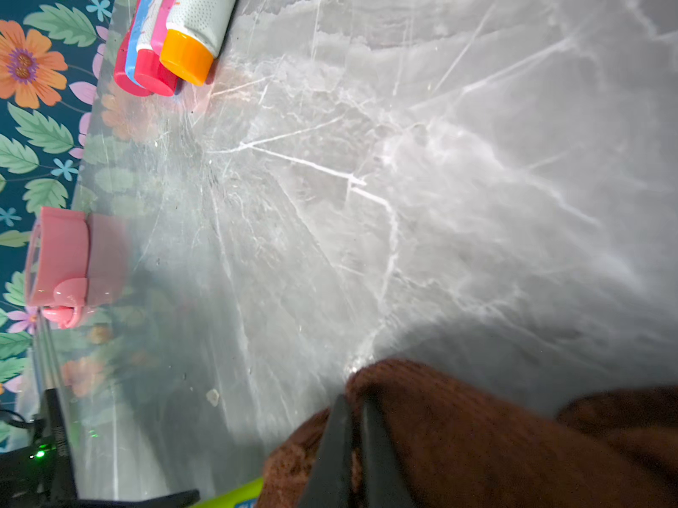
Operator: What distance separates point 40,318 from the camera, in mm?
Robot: around 509 millimetres
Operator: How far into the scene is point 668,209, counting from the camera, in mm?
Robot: around 60 millimetres
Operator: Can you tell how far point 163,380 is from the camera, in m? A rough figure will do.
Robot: around 0.20 metres
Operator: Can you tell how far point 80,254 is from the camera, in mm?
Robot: around 365 millimetres
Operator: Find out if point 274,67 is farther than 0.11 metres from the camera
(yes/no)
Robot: yes
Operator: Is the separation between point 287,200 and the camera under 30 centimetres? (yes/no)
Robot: yes
